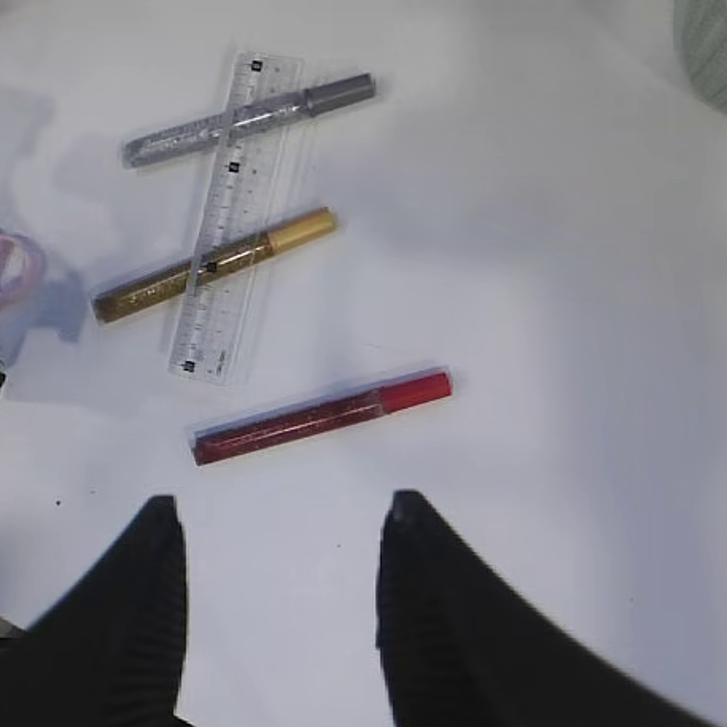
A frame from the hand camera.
(1) Locate the gold glue pen with one point. (Use "n/a" if it's out of view.)
Solution: (210, 264)
(2) Give the pixel coordinates of a red glue pen. (Use "n/a" if it's out of view.)
Solution: (322, 414)
